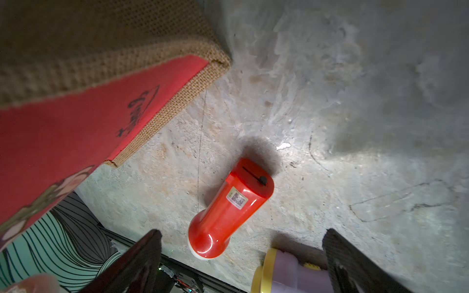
How far is the fingertip position from the red flashlight @ (x=230, y=207)?
approx. 1.6 inches

